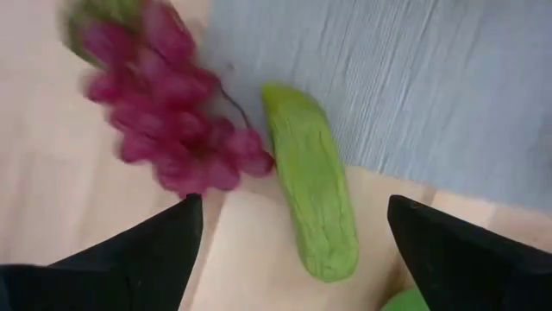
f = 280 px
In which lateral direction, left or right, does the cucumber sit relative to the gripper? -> right
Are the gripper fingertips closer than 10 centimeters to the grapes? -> yes
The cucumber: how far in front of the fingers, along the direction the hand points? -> 4.3 centimeters
